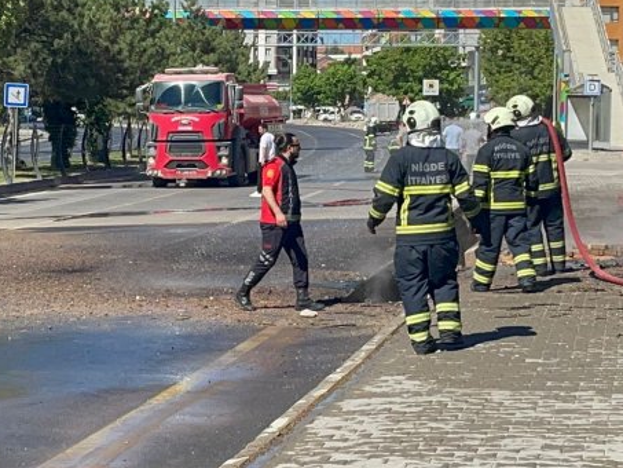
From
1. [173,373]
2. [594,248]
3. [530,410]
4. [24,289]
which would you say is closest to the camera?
[530,410]

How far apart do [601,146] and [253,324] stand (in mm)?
52929

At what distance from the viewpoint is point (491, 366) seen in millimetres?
10580

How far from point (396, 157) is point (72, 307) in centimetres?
472

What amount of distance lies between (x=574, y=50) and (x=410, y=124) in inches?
2301

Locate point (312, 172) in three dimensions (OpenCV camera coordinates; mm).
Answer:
(38, -1816, 47249)

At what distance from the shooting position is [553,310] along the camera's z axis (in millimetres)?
13598

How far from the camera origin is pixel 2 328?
13.4m

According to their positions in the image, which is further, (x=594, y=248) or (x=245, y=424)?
(x=594, y=248)

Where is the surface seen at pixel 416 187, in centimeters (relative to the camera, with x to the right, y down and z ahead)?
(72, -32, 1103)

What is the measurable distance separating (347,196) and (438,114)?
2291cm

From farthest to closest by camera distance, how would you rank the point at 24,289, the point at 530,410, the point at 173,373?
the point at 24,289 → the point at 173,373 → the point at 530,410

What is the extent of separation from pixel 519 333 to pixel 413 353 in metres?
1.28

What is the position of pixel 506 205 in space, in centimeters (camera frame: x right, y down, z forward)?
(182, -26, 1493)

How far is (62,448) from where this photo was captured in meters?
8.60

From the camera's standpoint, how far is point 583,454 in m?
7.75

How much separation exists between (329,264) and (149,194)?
1796 cm

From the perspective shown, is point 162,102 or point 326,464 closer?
point 326,464

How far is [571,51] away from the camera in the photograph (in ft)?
223

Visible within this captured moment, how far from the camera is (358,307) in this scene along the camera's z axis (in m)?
14.9

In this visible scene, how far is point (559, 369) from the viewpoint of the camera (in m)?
10.4

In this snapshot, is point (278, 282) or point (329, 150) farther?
point (329, 150)

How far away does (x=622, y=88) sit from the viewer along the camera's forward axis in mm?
65651
